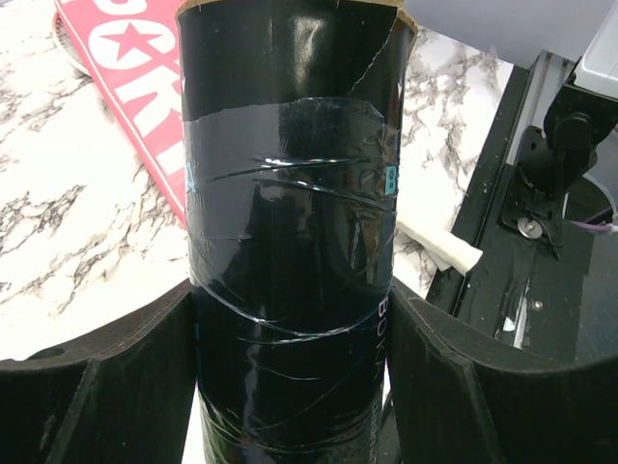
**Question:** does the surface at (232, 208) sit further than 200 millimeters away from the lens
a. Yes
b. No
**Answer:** b.

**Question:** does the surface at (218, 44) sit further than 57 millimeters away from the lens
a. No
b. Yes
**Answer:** b.

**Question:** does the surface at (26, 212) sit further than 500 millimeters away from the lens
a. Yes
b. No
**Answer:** b.

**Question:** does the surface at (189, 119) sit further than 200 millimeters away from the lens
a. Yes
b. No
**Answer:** b.

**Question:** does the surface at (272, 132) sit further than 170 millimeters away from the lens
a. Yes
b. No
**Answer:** b.

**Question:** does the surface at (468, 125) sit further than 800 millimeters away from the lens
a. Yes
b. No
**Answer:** b.

